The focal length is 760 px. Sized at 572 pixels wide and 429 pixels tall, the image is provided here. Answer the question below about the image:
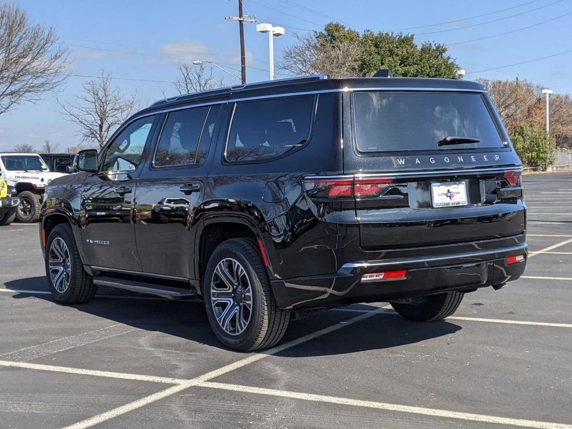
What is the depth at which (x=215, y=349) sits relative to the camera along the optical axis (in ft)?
19.6

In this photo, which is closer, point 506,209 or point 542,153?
point 506,209

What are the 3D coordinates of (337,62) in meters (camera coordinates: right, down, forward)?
(2.90, -8.54, 42.69)

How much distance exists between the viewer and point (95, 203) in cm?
732

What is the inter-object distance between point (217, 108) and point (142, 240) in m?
1.36

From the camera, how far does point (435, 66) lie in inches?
1975

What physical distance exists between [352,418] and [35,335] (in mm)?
3404

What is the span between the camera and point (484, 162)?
5.52 m

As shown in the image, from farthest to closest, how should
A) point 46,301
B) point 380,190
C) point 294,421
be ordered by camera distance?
1. point 46,301
2. point 380,190
3. point 294,421

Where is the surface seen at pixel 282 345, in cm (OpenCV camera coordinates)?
(-2, 104, 602)

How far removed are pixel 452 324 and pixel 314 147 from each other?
2.37 m

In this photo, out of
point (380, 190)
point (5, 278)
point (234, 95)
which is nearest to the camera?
point (380, 190)

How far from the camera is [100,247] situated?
728cm

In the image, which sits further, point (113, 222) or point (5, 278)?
point (5, 278)

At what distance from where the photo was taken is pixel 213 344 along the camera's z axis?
241 inches

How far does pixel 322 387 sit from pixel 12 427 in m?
1.87

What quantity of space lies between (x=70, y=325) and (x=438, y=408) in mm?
3828

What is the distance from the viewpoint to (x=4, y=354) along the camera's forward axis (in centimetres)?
595

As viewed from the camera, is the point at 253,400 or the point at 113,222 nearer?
the point at 253,400

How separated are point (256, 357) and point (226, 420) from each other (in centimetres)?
138

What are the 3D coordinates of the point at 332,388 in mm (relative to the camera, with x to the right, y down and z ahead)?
(294, 1111, 4859)

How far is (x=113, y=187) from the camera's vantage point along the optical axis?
7.11 metres

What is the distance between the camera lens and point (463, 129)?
5.66 m
